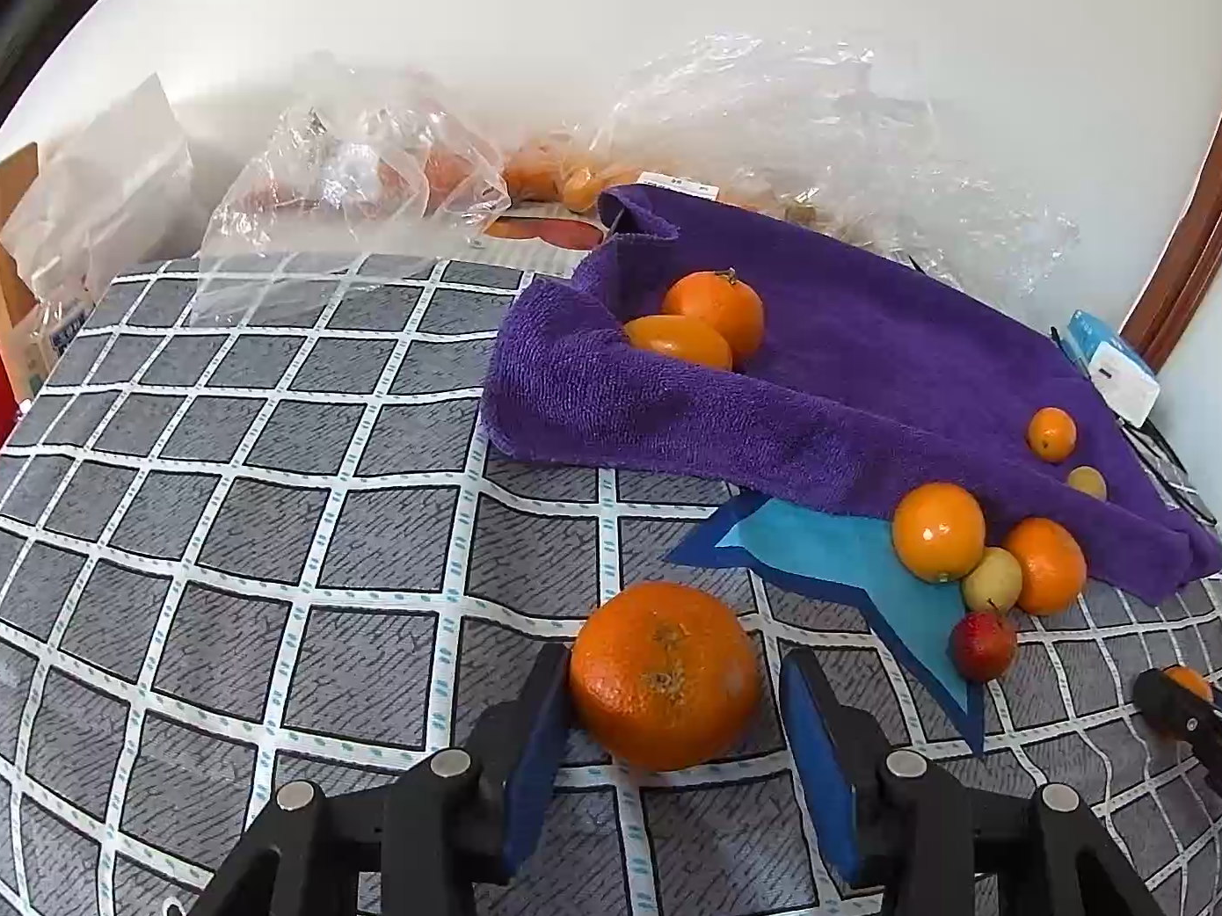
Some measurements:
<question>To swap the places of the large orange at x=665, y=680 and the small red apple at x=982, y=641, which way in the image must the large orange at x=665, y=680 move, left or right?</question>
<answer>right</answer>
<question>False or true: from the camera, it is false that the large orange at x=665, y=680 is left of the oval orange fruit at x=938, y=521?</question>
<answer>false</answer>
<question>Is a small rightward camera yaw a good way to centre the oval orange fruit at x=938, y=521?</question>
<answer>yes</answer>
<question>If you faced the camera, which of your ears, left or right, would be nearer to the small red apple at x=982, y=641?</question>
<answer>left</answer>
